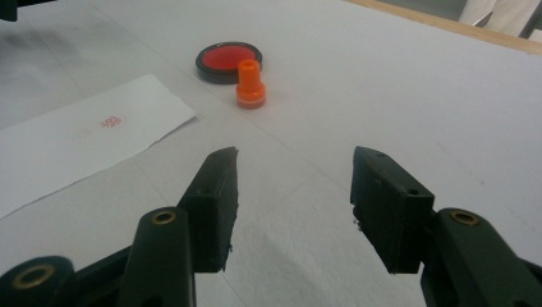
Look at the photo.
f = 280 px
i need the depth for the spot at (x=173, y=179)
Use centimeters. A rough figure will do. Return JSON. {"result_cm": 19}
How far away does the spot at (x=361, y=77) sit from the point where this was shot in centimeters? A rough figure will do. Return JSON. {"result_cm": 28}
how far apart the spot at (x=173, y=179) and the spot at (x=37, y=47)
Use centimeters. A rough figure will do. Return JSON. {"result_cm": 30}
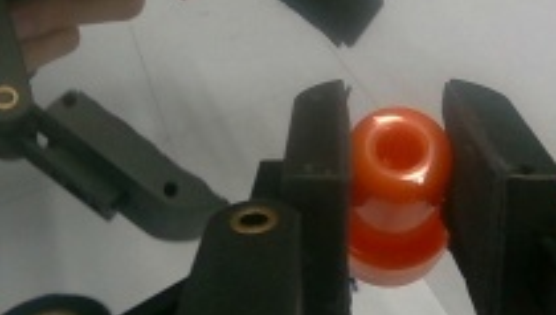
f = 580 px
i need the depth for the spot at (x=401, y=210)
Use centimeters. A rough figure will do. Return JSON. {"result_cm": 9}
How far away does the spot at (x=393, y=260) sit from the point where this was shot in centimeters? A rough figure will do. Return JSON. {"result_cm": 10}
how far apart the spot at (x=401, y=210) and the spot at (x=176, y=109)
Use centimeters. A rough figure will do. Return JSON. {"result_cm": 21}
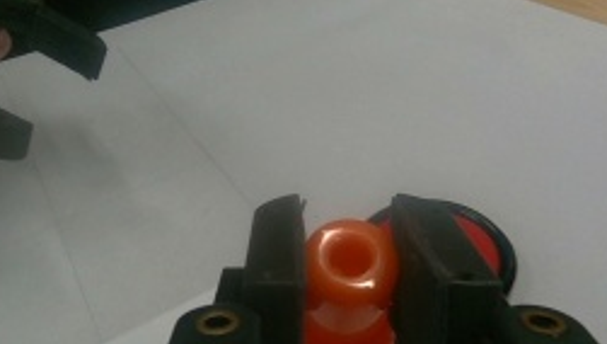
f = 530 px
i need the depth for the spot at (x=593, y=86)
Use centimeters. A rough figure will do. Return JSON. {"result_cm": 33}
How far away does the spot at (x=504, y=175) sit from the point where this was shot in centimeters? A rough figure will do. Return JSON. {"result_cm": 27}
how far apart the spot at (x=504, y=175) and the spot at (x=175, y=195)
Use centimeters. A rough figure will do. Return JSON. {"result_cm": 18}
